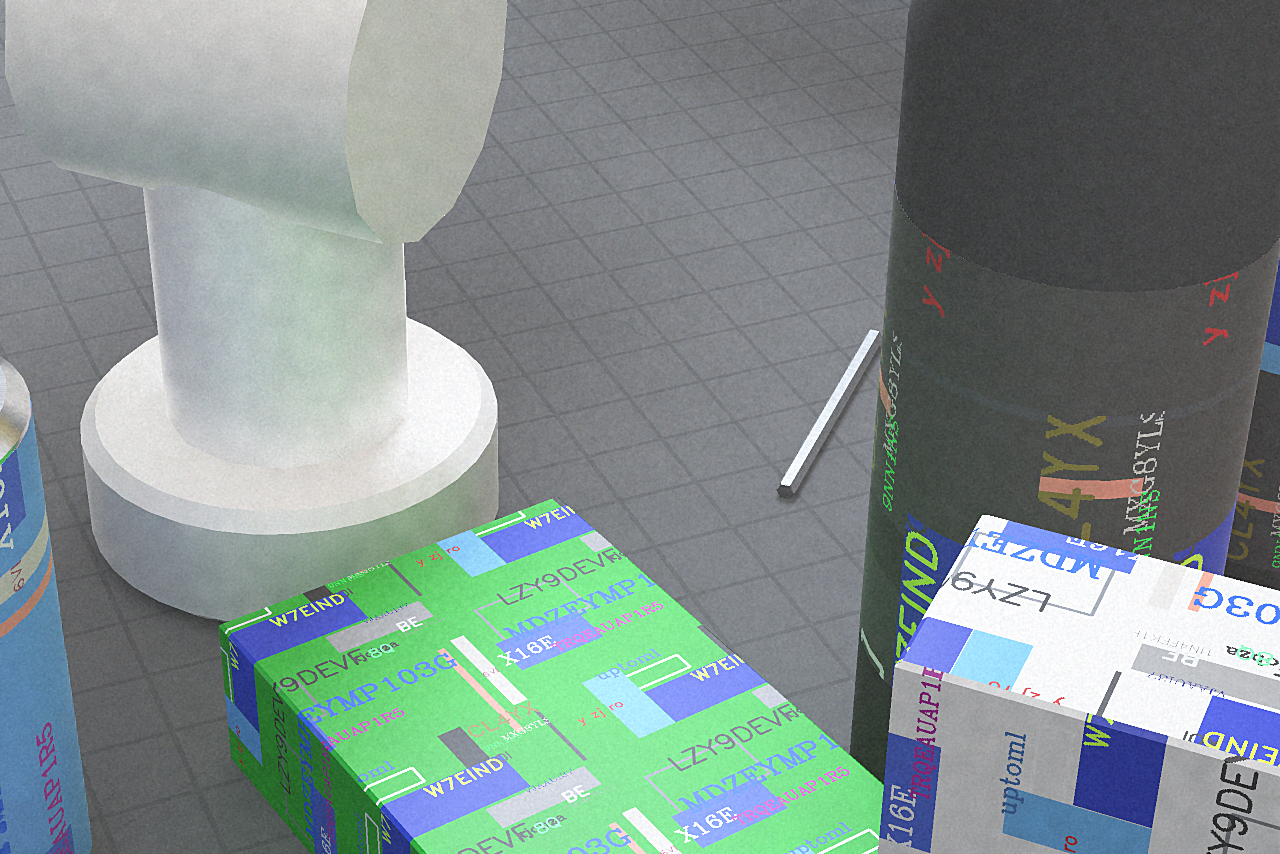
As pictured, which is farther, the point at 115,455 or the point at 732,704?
the point at 115,455

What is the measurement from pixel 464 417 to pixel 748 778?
0.154 meters

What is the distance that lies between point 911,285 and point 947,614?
0.157 metres

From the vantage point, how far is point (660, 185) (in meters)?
0.819

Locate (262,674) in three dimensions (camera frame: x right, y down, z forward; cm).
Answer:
(-8.1, 5.3, 55.1)

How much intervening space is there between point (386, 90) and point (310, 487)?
0.107m

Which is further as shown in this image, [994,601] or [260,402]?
[260,402]

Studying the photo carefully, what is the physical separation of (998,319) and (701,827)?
0.387ft

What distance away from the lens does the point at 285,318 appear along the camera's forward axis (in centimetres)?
60.0

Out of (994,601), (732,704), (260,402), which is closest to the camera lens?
(994,601)

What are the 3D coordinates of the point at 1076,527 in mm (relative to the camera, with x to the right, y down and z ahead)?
(85, 20, 503)

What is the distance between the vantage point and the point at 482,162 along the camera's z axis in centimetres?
83.0

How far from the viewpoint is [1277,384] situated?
1.935 ft

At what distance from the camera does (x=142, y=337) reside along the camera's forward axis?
73.8 cm

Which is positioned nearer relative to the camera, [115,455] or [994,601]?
[994,601]

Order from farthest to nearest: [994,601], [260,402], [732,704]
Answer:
[260,402] > [732,704] > [994,601]

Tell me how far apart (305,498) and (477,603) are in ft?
0.210

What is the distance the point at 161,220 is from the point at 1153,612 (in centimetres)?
31.4

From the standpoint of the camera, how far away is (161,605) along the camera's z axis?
0.634 metres

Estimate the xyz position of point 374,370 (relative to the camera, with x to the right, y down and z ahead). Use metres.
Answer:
(-0.064, -0.014, 0.621)

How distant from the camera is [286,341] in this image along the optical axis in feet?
1.980

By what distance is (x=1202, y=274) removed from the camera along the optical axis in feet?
1.557

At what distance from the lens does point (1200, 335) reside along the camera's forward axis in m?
0.483
